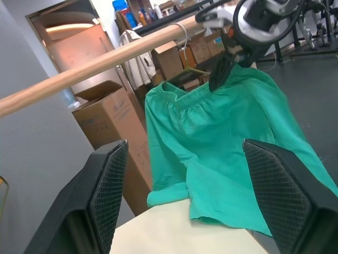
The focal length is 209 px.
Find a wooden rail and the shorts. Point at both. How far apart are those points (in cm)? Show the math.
Wooden rail: at (95, 66), depth ≈ 37.0 cm
Shorts: at (222, 142), depth ≈ 43.8 cm
Gap across the image ≈ 28.1 cm
Depth gap = 43.8 - 37.0 = 6.8 cm
Straight-line distance = √(gap across the image² + depth gap²) = √(28.1² + 6.8²) = 28.9 cm
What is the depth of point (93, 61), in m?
0.37
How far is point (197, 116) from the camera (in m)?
0.43
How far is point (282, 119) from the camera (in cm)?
34.2
